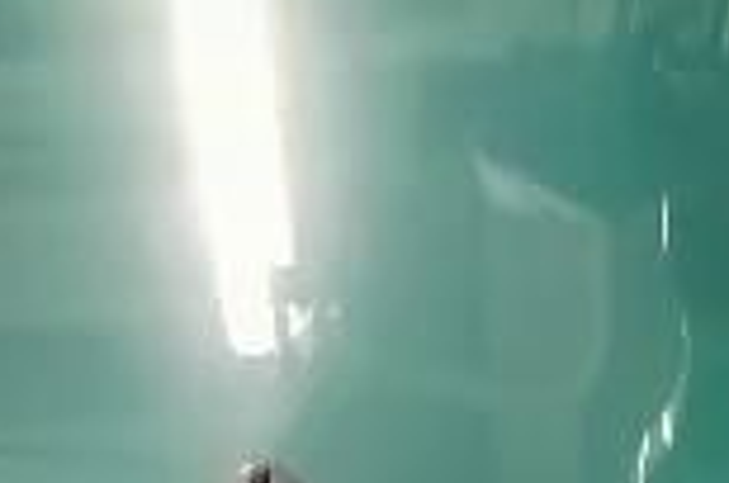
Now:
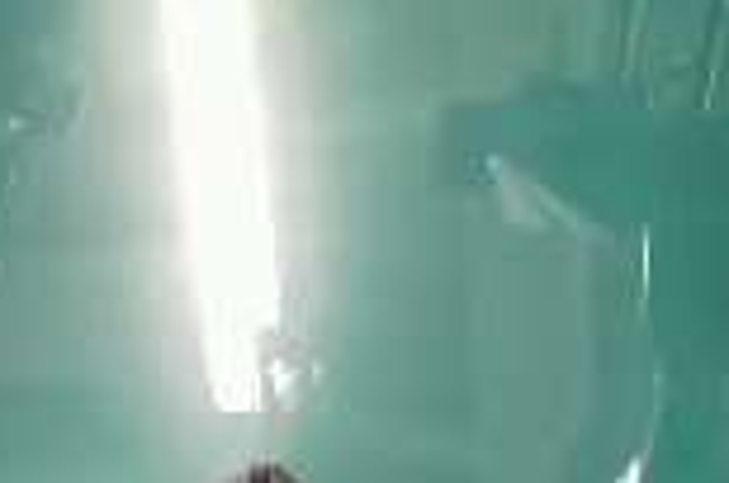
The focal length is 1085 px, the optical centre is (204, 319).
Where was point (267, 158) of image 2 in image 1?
[283, 83]
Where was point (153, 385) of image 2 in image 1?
[166, 340]
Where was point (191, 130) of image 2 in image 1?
[198, 54]
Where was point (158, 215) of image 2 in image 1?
[164, 152]
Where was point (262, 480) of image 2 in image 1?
on the gripper
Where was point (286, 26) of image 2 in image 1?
out of view
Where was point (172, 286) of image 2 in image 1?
[182, 230]
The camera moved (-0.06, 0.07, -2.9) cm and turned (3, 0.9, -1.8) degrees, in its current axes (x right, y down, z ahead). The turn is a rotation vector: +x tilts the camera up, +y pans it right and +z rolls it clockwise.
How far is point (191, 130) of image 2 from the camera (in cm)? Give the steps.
Same point in image 1: (198, 54)
Lens distortion: small
With the camera's turn undone = (198, 54) rotated by (-3, -0.9, 1.8) degrees = (188, 113)
Shift in y = 113 - 130 = -17 px
Pixels from centre = 113 - 319 = -206 px
Depth = (focal length * move down - pixels from centre * move ahead) / shift = (1085 * 0.07 - (-206) * (-2.9)) / (-17) = (75.95 - 597.4) / (-17) = -521.45 / (-17) = 30.7 cm
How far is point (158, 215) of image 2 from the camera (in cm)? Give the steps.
Same point in image 1: (164, 152)
Lens distortion: small
With the camera's turn undone = (164, 152) rotated by (-3, -0.9, 1.8) degrees = (152, 208)
Shift in y = 208 - 215 = -7 px, too small to triangulate
Depth ~ 31.0 cm
